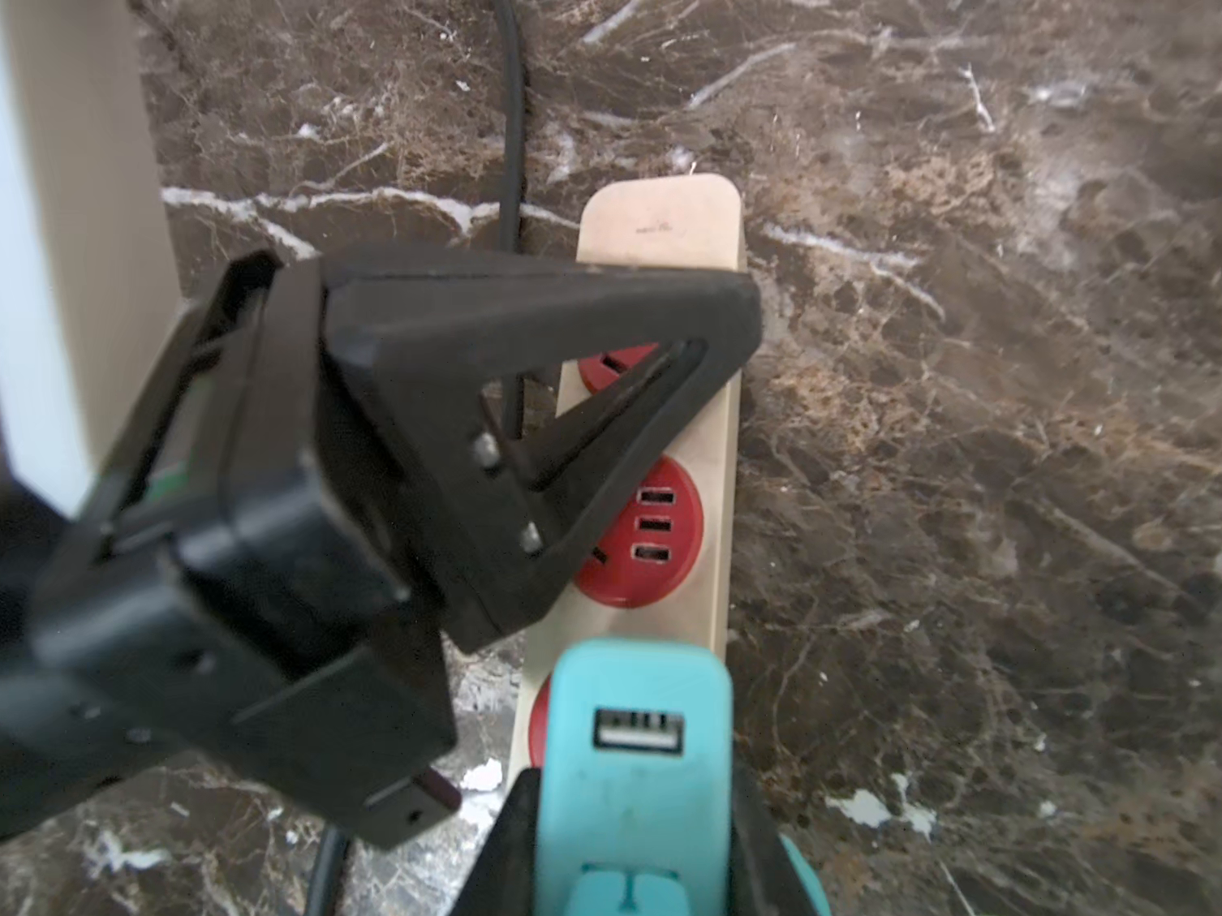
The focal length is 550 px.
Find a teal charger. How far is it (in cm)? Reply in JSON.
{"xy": [634, 776], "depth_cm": 7.3}
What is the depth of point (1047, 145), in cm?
16.5
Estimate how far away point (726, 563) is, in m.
0.142
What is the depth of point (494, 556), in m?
0.098
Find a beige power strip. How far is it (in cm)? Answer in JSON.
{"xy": [651, 221], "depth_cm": 15.0}
